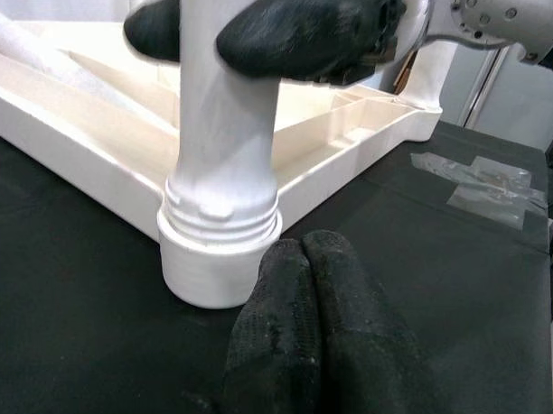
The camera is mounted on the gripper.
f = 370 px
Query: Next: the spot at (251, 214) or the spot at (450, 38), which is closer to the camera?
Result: the spot at (251, 214)
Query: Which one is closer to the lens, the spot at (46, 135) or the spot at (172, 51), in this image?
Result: the spot at (172, 51)
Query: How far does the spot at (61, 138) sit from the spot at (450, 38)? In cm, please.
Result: 25 cm
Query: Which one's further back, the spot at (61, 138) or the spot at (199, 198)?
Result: the spot at (61, 138)
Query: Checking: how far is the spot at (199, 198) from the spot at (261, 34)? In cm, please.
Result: 7 cm
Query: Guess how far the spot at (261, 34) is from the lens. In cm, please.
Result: 9 cm
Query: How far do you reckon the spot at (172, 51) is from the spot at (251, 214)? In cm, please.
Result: 7 cm
